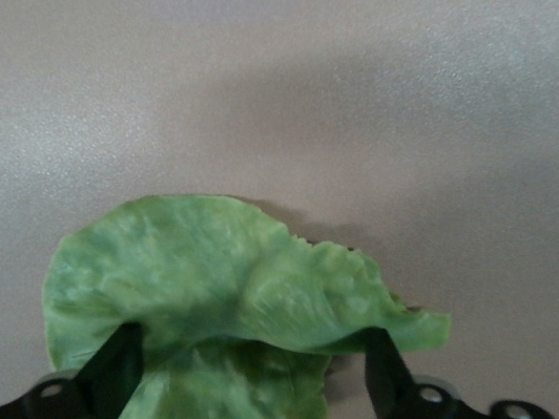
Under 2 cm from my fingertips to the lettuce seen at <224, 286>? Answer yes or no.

no

